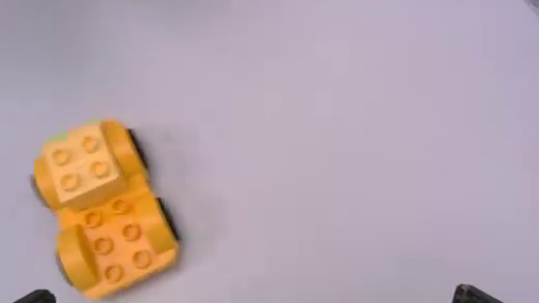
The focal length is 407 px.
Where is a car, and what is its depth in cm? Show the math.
Location: (103, 209)
Edges: (68, 133), (132, 284)
Size in the image = √((132 - 68)² + (284 - 133)²) = 164 px
True size ≈ 8.8 cm
Depth = focal length · true size / size in the image = 407 · 8.8 / 164 = 21.8 cm
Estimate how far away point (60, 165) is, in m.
0.211
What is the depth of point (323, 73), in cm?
28.1
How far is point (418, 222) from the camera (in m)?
0.241
